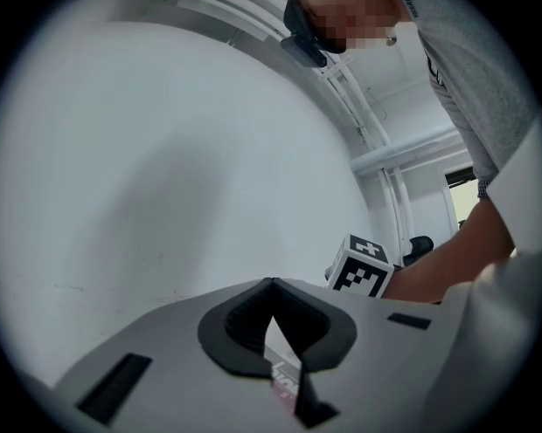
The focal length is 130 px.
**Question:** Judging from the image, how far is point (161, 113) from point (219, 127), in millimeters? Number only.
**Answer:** 195

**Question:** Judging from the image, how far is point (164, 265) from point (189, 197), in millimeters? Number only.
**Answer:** 167

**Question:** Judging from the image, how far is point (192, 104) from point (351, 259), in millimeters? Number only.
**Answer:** 599

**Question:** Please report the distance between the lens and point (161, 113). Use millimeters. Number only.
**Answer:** 260

